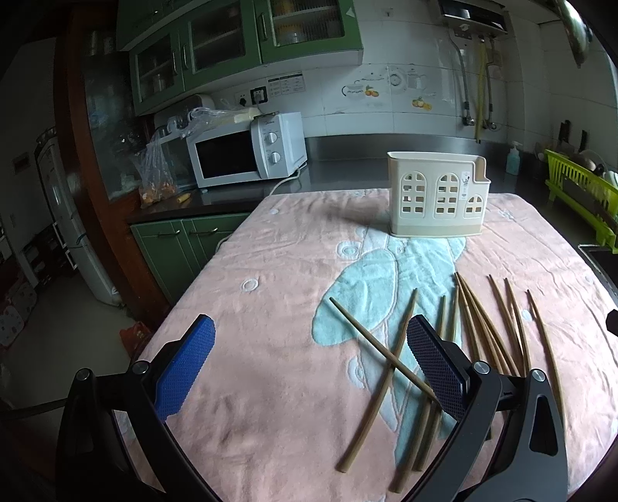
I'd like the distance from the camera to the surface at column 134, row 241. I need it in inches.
37.2 in
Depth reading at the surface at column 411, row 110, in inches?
36.1 in
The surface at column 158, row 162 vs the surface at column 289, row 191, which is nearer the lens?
The surface at column 289, row 191
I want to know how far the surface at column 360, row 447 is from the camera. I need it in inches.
5.7 in
